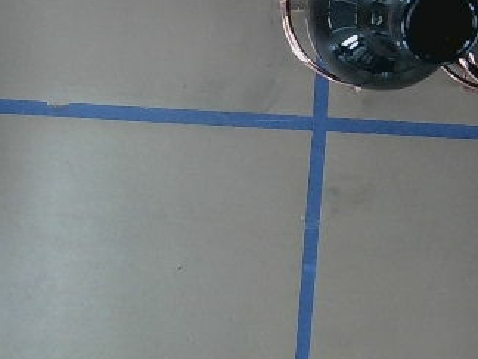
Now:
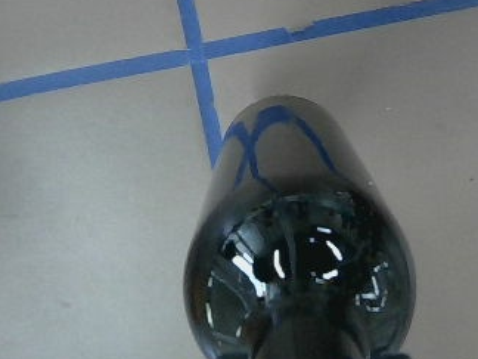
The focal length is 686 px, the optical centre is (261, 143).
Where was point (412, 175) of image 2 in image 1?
[129, 251]
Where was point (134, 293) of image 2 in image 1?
out of view
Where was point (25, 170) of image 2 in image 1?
out of view
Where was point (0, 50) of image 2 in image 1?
out of view
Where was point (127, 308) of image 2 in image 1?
out of view
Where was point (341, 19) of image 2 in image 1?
[94, 107]
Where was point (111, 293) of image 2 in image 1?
out of view
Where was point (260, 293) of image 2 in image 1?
out of view
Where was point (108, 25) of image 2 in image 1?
out of view
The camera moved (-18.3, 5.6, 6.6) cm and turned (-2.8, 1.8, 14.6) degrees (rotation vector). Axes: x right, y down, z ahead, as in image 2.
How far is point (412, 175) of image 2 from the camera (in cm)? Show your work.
In image 1: (129, 251)
Lens distortion: small
Without the rotation = (129, 251) rotated by (2.8, -1.8, -14.6) degrees = (135, 250)
Shift in x = 135 − 412 = -277 px
Pixels from centre = 135 − 261 = -126 px
Depth = (focal length × move right − pixels from centre × move ahead) / shift = (686 × (-18.3) − (-126) × 6.6) / (-277) = (-12553.8 − (-831.6)) / (-277) = -11722.2 / (-277) = 42.3 cm
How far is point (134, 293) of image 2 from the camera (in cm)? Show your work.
In image 1: out of view, so can't triangulate
Depth ≈ 42.6 cm
